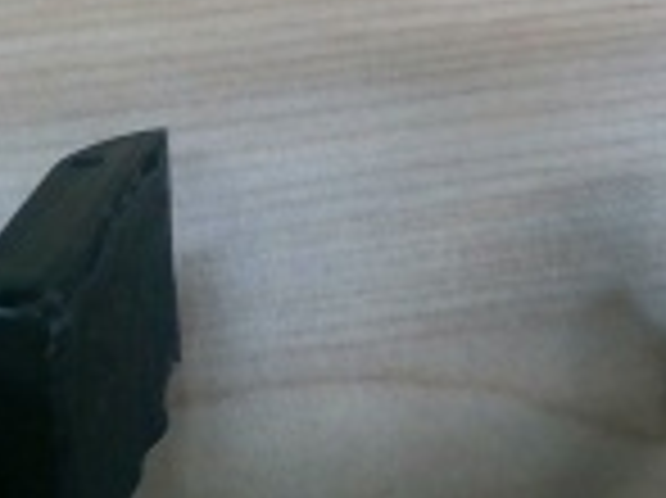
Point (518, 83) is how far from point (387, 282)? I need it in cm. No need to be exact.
3 centimetres
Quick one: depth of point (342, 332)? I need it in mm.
105 millimetres
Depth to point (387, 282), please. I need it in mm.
108 millimetres
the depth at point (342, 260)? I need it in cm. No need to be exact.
11 centimetres
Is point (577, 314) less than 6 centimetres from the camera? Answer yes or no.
no
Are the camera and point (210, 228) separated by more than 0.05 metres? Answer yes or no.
yes
